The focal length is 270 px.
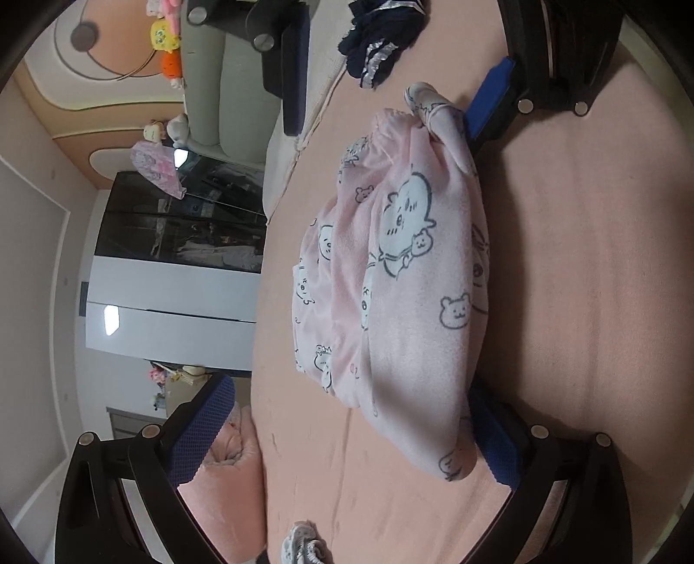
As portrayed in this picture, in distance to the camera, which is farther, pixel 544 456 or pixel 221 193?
pixel 221 193

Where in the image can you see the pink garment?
[417,278]

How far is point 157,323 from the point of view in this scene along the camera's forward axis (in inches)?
62.76

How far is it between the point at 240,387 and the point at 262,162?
1.56 metres

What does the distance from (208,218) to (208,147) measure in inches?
27.31

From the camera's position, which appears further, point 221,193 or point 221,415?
point 221,193

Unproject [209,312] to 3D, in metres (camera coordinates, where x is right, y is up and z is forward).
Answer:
(-0.996, -0.124, 1.764)

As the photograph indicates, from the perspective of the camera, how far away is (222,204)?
1.89 metres

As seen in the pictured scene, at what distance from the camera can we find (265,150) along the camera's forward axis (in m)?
1.26

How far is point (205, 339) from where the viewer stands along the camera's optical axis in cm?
172.7

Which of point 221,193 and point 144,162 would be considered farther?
point 221,193

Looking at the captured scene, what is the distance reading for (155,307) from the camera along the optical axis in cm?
160.3

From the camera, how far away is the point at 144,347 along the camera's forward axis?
1.53m

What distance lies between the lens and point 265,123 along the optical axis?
1047 millimetres

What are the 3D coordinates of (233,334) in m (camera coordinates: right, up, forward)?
(-0.820, -0.284, 1.813)

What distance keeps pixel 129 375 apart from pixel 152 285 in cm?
84.9

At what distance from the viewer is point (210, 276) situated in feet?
5.91

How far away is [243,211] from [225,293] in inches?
26.98
